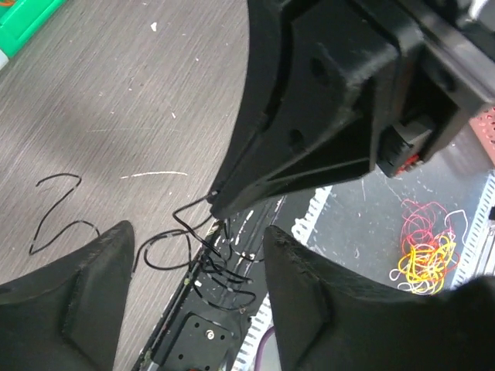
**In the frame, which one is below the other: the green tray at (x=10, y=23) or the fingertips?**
The fingertips appear below the green tray at (x=10, y=23) in the frame.

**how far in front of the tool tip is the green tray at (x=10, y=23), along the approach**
Estimated 22.0 cm.

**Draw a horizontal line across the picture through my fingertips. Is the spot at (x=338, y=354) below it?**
Yes.

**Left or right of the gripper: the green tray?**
For the green tray, it's left.

